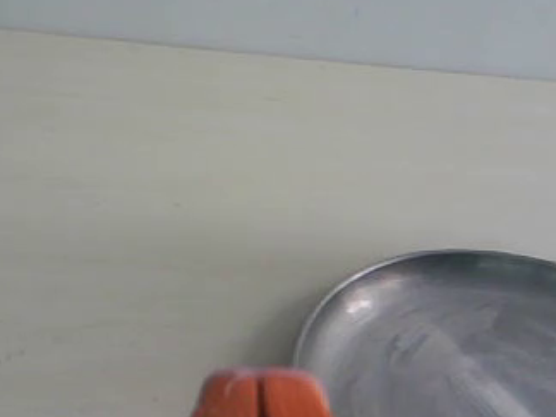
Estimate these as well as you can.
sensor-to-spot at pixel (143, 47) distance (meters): 0.66
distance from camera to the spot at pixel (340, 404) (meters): 0.37
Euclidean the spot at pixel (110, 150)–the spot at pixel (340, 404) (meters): 0.24
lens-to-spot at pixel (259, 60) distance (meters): 0.67
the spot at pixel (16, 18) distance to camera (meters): 0.63
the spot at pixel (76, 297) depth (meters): 0.40
